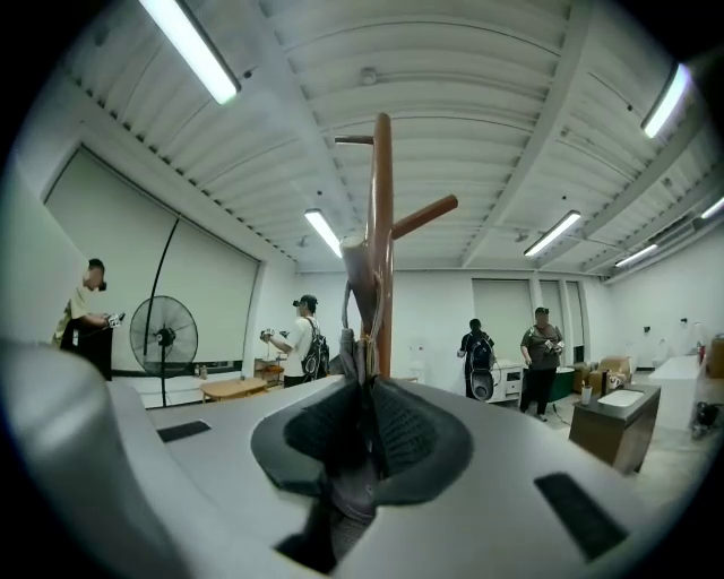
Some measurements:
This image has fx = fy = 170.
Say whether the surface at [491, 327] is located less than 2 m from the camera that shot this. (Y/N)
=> N
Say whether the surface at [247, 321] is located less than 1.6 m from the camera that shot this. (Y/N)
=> N
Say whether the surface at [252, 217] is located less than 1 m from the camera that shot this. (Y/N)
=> N
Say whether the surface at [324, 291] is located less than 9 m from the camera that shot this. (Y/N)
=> Y
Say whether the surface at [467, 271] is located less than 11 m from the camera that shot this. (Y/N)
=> Y
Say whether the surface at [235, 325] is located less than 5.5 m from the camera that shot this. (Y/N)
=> Y
